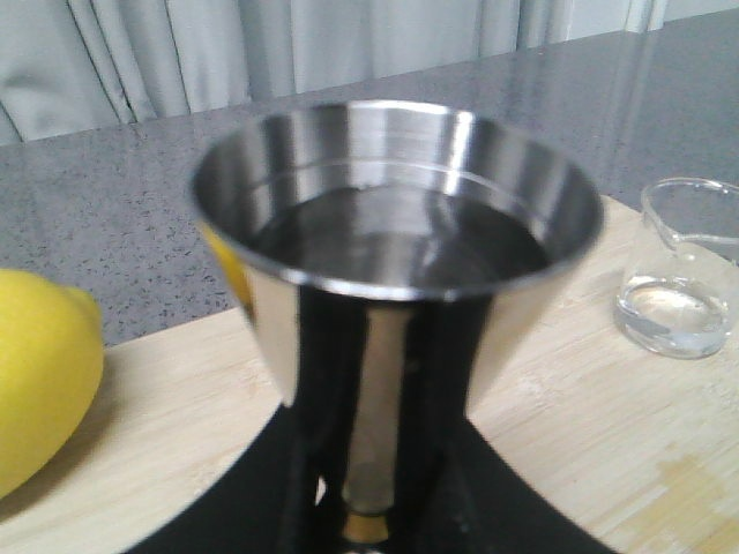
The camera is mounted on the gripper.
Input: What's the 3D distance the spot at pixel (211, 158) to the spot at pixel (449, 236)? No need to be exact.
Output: 41 millimeters
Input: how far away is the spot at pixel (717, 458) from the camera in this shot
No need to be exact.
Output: 198 millimeters
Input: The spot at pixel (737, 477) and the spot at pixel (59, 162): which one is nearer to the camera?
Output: the spot at pixel (737, 477)
